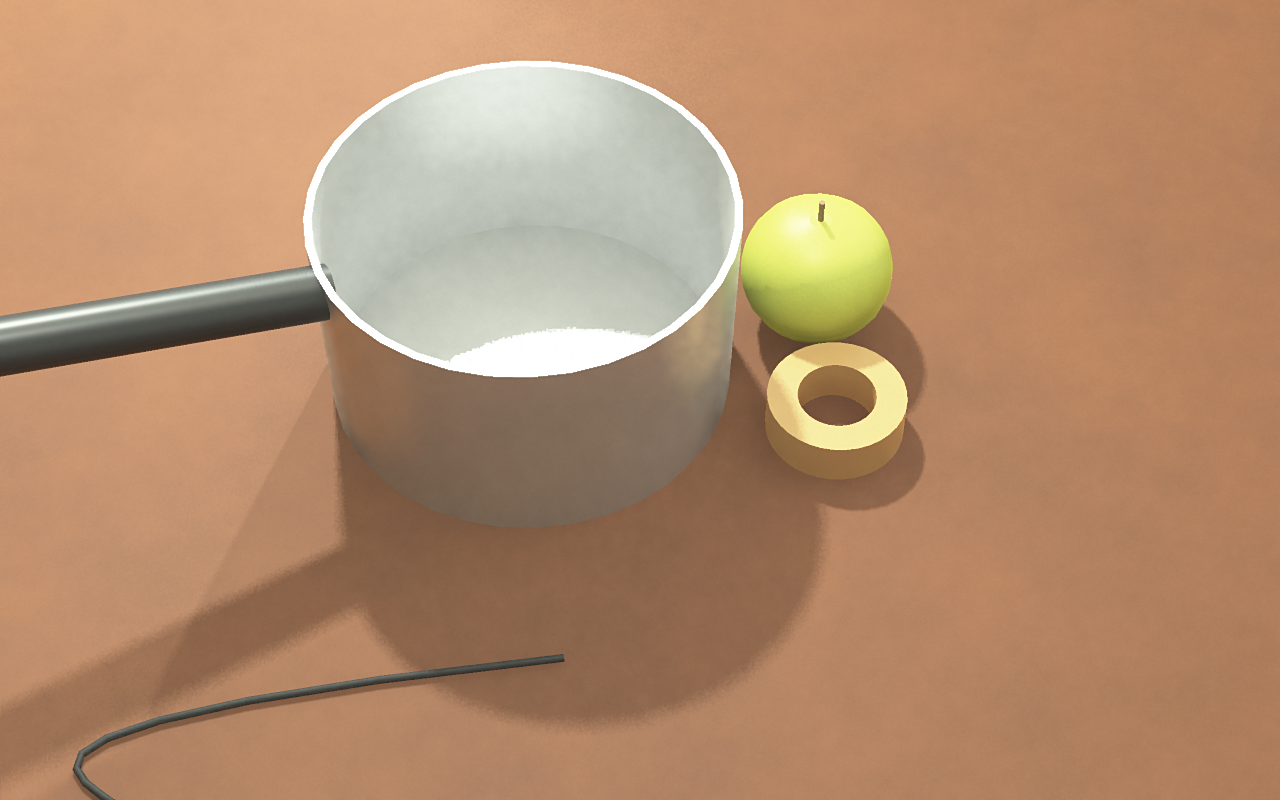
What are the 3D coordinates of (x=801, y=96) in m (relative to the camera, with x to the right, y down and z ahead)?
(0.074, -0.140, 1.131)

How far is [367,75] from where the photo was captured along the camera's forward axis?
3.738ft

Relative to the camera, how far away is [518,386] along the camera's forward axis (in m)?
0.90

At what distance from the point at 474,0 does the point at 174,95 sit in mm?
150

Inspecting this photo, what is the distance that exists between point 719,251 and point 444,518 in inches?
6.14

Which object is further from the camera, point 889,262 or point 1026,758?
point 889,262

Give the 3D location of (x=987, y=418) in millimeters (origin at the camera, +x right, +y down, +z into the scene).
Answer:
(142, 8, 1008)

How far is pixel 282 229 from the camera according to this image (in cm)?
107.6

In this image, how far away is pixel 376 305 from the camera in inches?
41.02

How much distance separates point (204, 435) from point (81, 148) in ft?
0.60

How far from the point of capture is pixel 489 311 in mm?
1040

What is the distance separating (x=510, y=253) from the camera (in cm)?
106.1

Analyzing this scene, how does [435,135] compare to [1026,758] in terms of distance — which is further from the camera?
[435,135]

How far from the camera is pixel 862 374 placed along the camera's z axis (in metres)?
1.00

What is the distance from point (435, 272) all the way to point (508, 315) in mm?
41

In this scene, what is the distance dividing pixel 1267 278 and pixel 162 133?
1.622 ft

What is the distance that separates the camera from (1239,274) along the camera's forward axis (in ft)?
3.48

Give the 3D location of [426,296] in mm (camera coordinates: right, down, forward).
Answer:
(-91, -44, 1045)

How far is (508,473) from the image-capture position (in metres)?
0.94

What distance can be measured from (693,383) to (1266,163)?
12.51 inches
